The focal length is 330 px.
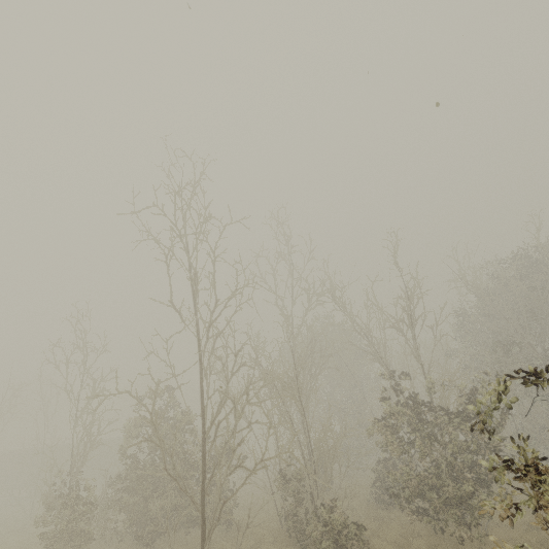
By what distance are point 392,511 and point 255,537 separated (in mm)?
6689

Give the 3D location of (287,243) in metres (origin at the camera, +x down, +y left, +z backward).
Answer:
(-1.72, -0.78, -19.61)

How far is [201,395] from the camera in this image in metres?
9.53

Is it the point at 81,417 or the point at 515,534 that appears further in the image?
the point at 81,417

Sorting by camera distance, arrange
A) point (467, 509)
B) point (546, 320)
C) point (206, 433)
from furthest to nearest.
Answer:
point (546, 320)
point (467, 509)
point (206, 433)

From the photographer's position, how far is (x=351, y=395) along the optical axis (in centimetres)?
3170

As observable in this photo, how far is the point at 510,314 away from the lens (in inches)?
687

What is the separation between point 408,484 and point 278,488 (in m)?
5.43

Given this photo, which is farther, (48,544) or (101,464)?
(101,464)

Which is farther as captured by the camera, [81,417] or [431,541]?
[81,417]

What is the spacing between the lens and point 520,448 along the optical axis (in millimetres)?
4171

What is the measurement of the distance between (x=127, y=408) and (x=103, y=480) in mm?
21765

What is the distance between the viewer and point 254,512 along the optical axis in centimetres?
1919

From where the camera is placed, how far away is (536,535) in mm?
10675

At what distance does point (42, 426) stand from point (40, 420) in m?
2.16

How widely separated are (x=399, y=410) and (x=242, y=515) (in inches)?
525

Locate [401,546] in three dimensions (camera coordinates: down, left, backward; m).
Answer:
(10.03, -4.63, -11.88)

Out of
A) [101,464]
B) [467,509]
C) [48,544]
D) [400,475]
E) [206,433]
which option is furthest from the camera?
[101,464]

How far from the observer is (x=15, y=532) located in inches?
784
